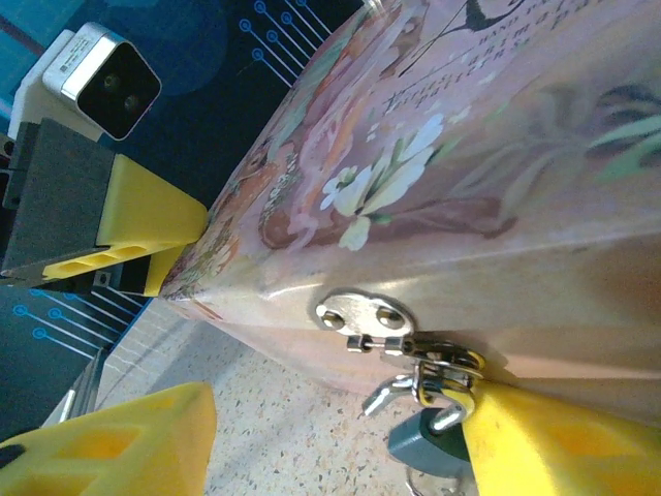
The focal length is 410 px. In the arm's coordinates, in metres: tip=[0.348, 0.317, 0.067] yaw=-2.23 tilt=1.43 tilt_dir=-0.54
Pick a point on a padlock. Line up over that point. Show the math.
Padlock: at (429, 442)
Where the gripper would land: (466, 481)
Error right in the image ≈ 0.009 m (measured parallel to the ground, though from here the point appears left of the landing spot)
Error up in the image ≈ -0.004 m
Image right, in the arm's axes = (cos(yaw), sin(yaw)) = (cos(-2.23), sin(-2.23)) = (-0.612, -0.790)
Image up, in the arm's axes = (-sin(yaw), cos(yaw)) = (0.790, -0.612)
Move = error right × image right + error up × image up = 0.009 × (-0.612, -0.790) + (-0.004) × (0.790, -0.612) = (-0.009, -0.005) m
New position = tip + move = (0.348, 0.317) + (-0.009, -0.005) = (0.339, 0.312) m
Distance to move = √((-0.009)² + (-0.005)²) = 0.010 m
Lined up before the move (within 0.02 m)? 0.010 < 0.02, so yes
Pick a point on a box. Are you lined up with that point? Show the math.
Box: at (496, 155)
Where the gripper would land: (466, 481)
Error right in the image ≈ 0.057 m
Error up in the image ≈ -0.002 m
Image right, in the arm's axes = (cos(yaw), sin(yaw)) = (cos(-2.23), sin(-2.23)) = (-0.612, -0.790)
Image up, in the arm's axes = (-sin(yaw), cos(yaw)) = (0.790, -0.612)
Move = error right × image right + error up × image up = 0.057 × (-0.612, -0.790) + (-0.002) × (0.790, -0.612) = (-0.036, -0.044) m
New position = tip + move = (0.348, 0.317) + (-0.036, -0.044) = (0.312, 0.273) m
Distance to move = √((-0.036)² + (-0.044)²) = 0.057 m
Lined up (within 0.02 m)? 0.057 ≥ 0.02, so no
